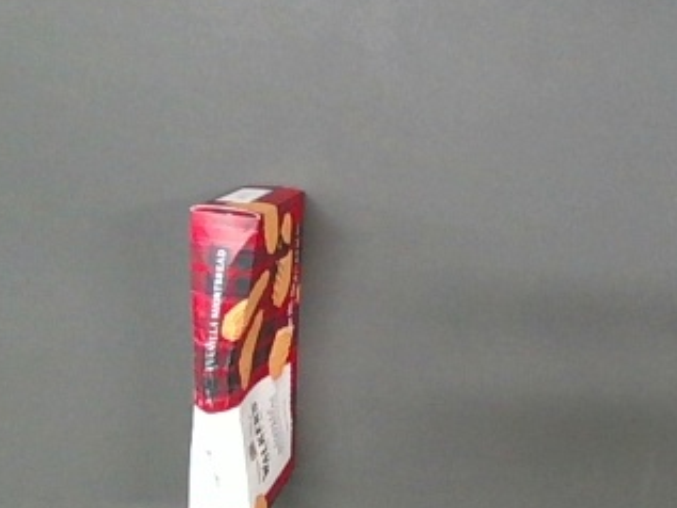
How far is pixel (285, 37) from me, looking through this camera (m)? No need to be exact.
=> 0.52
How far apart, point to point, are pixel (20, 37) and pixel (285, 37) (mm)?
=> 164
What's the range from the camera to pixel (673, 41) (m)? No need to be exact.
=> 0.49
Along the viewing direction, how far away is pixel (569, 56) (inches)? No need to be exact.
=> 20
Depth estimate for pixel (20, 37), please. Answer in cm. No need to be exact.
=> 55
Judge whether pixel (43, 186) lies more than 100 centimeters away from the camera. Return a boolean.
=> false
